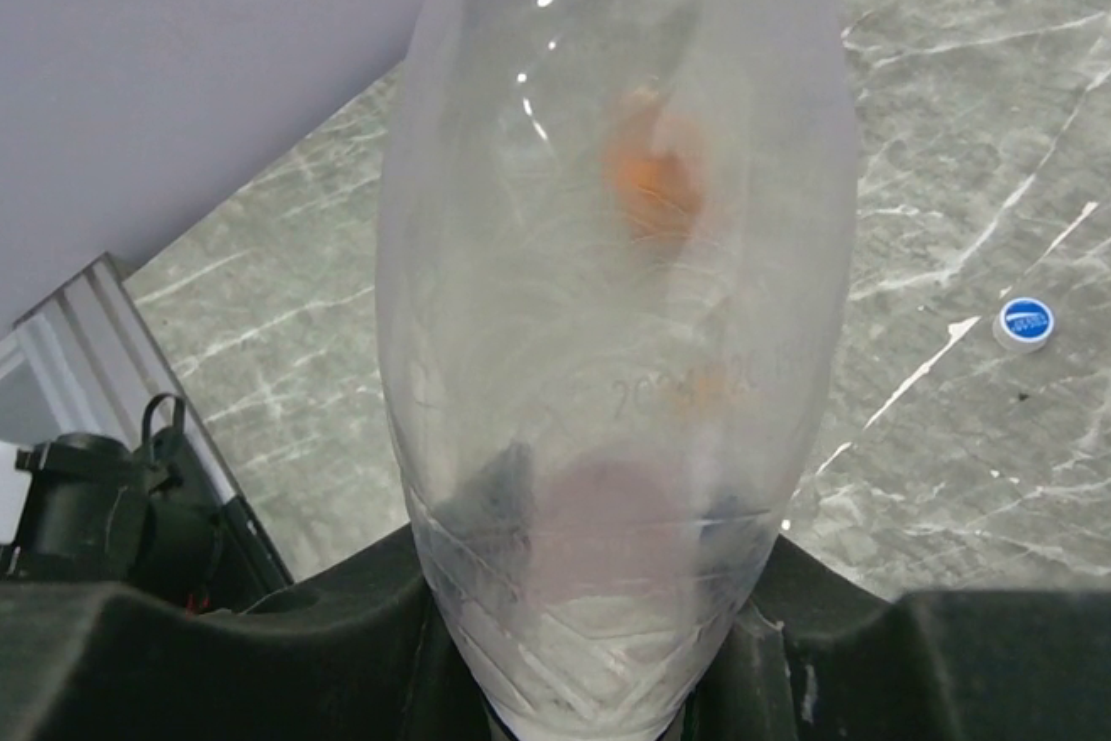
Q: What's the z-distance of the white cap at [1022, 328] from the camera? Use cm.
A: 42.9 cm
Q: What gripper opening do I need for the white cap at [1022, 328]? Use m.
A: 0.031 m
